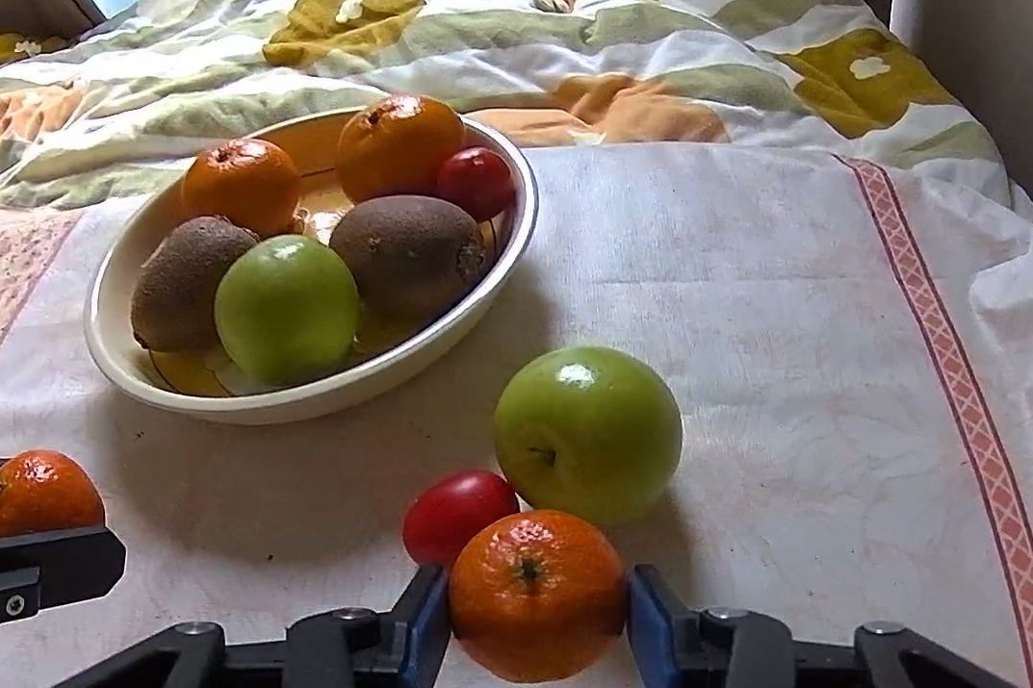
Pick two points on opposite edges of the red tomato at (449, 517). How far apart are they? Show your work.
Actual span ≈ 3.6 cm
Edges: (407, 551), (501, 477)
Span in the image = √((501 − 407)² + (551 − 477)²) = 120 px
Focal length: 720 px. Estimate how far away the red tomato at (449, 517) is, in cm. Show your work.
Depth = focal length × actual span ÷ span in the image = 720 × 3.6 ÷ 120 = 21.6 cm
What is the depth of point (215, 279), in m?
0.257
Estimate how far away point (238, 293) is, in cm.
23.3
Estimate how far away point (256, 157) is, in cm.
29.4
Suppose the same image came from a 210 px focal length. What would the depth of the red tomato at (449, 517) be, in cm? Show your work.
Depth = focal length × actual span ÷ span in the image = 210 × 3.6 ÷ 120 = 6.3 cm
